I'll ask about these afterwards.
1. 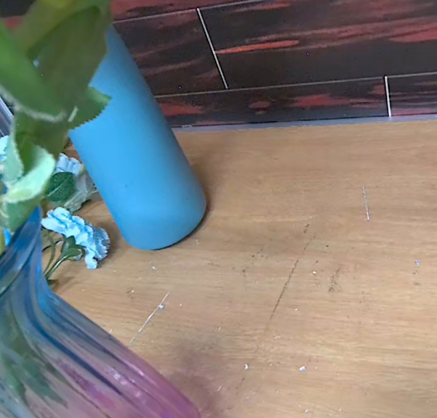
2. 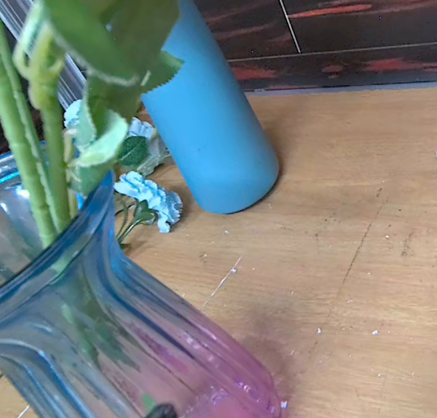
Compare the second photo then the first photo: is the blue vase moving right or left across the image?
Left
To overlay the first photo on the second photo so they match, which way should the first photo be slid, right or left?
Right
